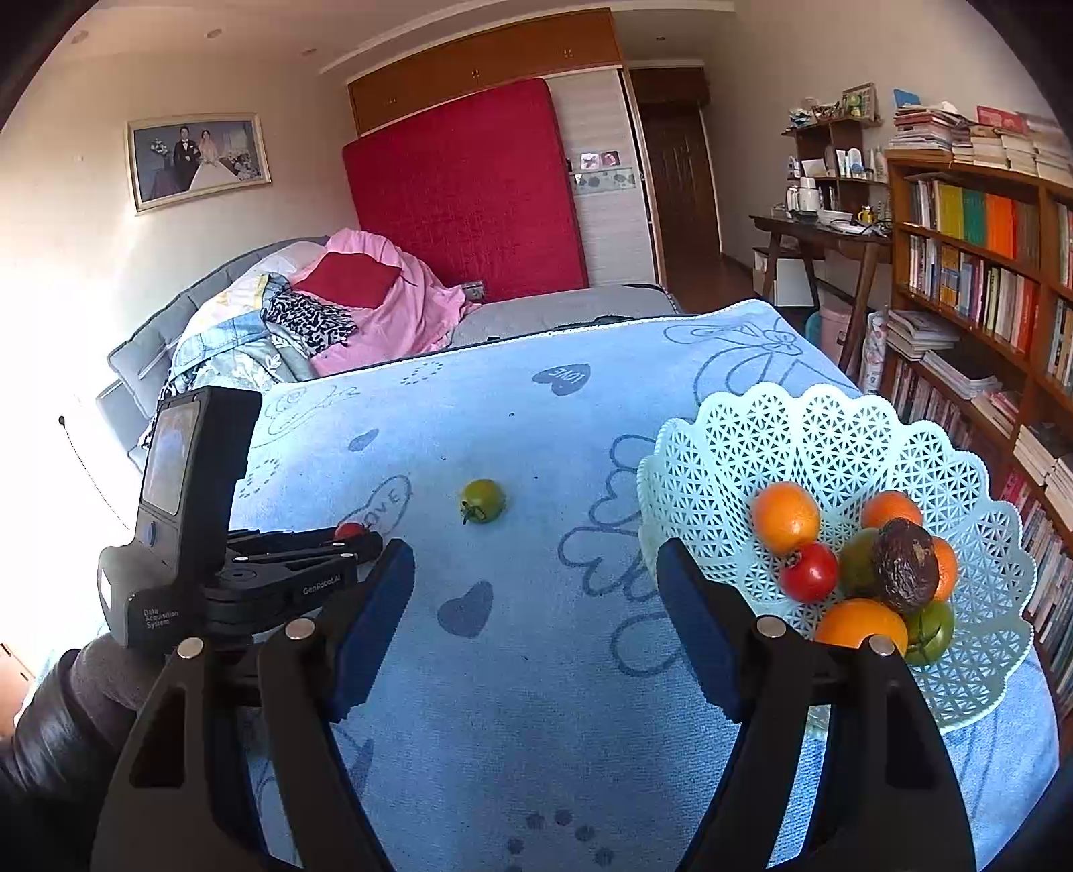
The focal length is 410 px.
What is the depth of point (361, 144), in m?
2.619
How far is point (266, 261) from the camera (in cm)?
167.9
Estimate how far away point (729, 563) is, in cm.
18.3
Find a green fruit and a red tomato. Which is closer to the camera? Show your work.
Green fruit: at (482, 501), depth ≈ 25.7 cm
Red tomato: at (810, 570), depth ≈ 14.2 cm
Depths: 14.2 < 25.7
Closer to the camera: red tomato
